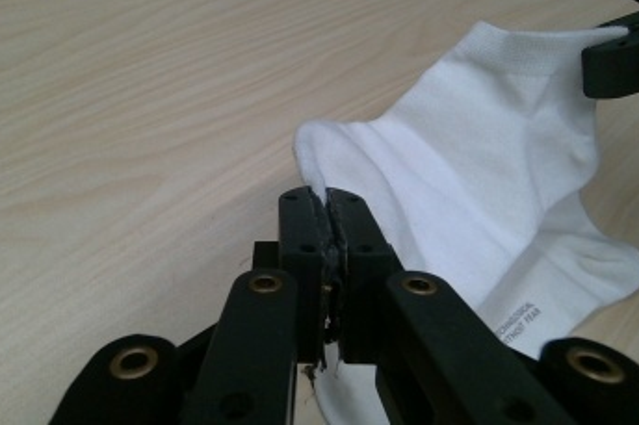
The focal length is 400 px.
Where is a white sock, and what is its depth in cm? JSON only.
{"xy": [469, 167], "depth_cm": 16.8}
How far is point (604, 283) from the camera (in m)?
0.20
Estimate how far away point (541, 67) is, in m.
0.16
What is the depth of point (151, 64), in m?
0.24
